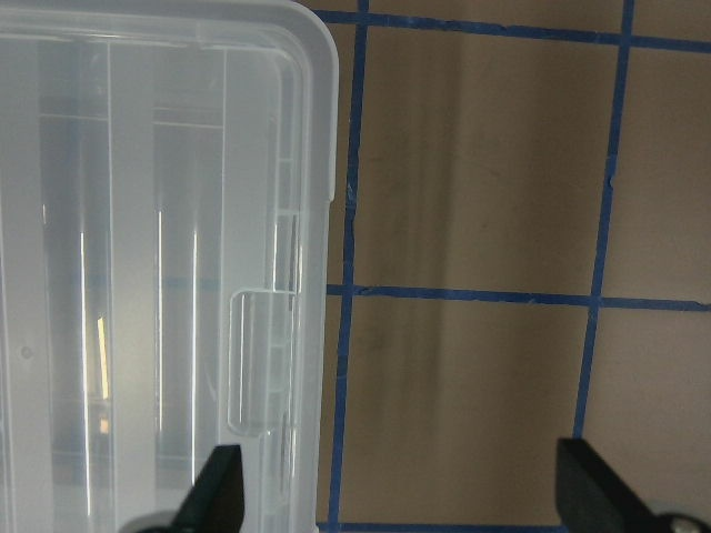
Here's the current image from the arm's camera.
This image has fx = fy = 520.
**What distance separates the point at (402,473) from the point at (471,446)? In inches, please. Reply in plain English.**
About 2.9 in.

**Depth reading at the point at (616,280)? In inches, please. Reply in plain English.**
That's 19.4 in.

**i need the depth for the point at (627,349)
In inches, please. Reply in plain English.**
Depth: 19.8 in.

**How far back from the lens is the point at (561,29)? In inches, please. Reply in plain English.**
Roughly 17.9 in.

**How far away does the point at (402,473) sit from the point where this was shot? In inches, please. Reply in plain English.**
20.1 in or so.

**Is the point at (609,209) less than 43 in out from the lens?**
yep

